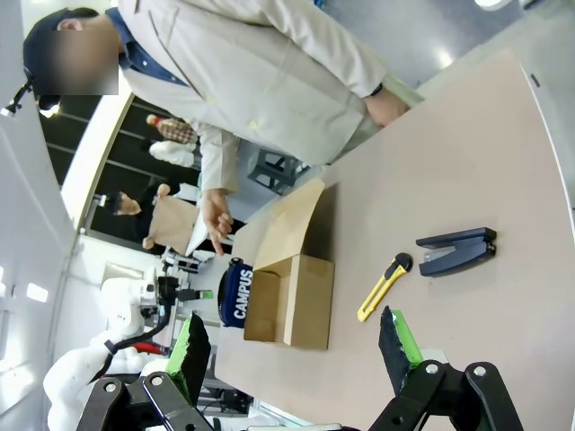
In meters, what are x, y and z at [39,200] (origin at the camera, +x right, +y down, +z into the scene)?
(-2.834, -0.260, 2.965)

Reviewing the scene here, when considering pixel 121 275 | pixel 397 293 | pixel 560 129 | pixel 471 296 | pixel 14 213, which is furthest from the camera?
pixel 121 275

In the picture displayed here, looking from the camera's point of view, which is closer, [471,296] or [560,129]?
[471,296]

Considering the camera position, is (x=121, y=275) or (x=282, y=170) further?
(x=121, y=275)

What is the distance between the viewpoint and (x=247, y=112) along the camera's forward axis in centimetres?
76.4

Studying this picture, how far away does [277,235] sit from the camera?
2.650 feet

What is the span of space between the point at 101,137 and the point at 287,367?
6.55m

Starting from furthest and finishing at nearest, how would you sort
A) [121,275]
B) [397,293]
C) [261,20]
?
[121,275] > [261,20] > [397,293]

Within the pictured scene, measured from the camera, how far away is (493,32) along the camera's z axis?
1.39m

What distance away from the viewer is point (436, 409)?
0.10 meters

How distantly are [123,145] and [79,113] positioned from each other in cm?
117.8

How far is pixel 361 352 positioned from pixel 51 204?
4328 mm

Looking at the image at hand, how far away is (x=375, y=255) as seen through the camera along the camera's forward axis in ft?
1.89

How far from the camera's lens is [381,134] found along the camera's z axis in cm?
64.7

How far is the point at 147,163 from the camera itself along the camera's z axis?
6.24 meters

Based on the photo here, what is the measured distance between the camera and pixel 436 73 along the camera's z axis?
5.974ft

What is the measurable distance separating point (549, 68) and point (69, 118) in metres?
7.08

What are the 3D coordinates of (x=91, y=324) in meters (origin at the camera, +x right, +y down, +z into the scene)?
(-3.464, 1.786, 4.864)

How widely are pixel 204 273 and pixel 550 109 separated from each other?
4.88 metres

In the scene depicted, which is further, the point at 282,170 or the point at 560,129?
the point at 282,170

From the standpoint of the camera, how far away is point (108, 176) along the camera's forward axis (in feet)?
19.05

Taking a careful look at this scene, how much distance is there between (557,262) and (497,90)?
10.95 inches

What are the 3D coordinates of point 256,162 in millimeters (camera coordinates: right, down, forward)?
(-296, -579, 3091)
